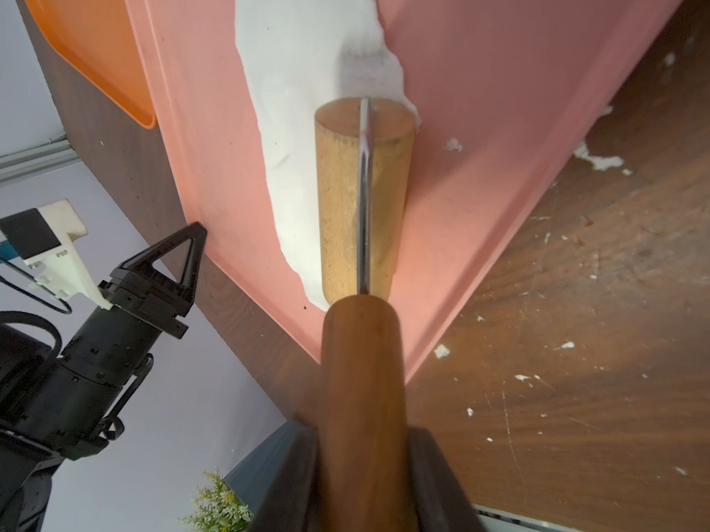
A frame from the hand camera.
Say the depth of the spot at pixel [327, 146]. (Unit: centimetres) Digits only.

11.0

Please tell me the depth of the spot at pixel [517, 305] as seen from the camera. (Unit: centimetres) Digits only.

15.2

Nearer to camera: the spot at pixel [691, 3], or the spot at pixel [141, 434]?

spot at pixel [691, 3]

Estimate the distance between the camera and the spot at pixel [544, 483]. (Unit: centimetres) Digits only.

21.3

camera distance: the spot at pixel [475, 286] less than the spot at pixel [667, 71]?

no

